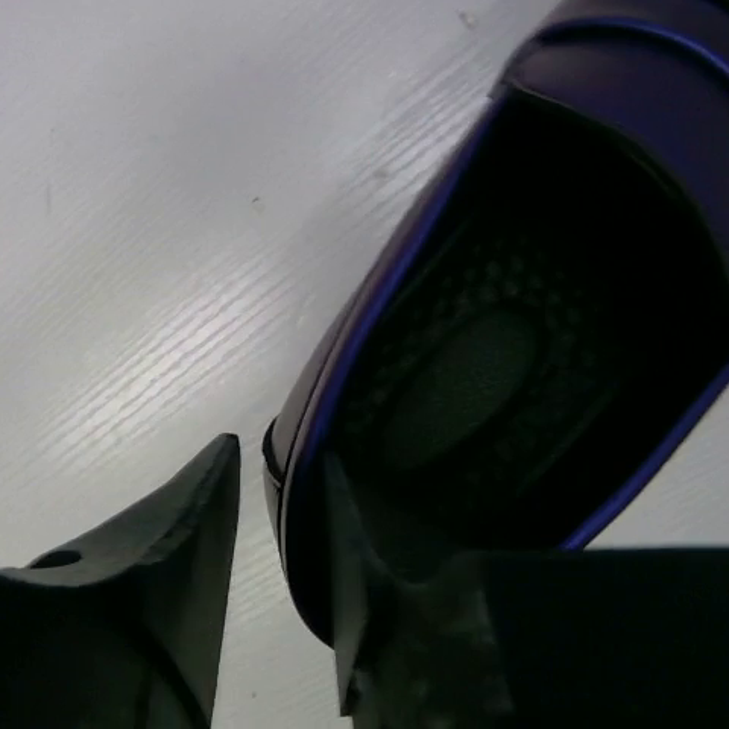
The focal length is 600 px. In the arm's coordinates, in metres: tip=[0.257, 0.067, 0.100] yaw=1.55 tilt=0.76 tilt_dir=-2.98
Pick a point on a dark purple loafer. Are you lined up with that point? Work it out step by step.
Dark purple loafer: at (576, 287)
Spot straight below the gripper: (323, 393)
Gap right in the picture: about 0.080 m
Gap up in the picture: about 0.039 m
Picture right, in the arm's axes = (cos(yaw), sin(yaw)) = (cos(1.55), sin(1.55)) = (0.021, 1.000)
Picture up, in the arm's axes = (-sin(yaw), cos(yaw)) = (-1.000, 0.021)
Move = gap right * picture right + gap up * picture up = 0.080 * (0.021, 1.000) + 0.039 * (-1.000, 0.021) = (-0.037, 0.081) m
New position = tip + move = (0.257, 0.067) + (-0.037, 0.081) = (0.220, 0.148) m
Length of the move = sqrt((-0.037)^2 + 0.081^2) = 0.089 m
Lined up (within 0.02 m)? 0.089 >= 0.02, so no
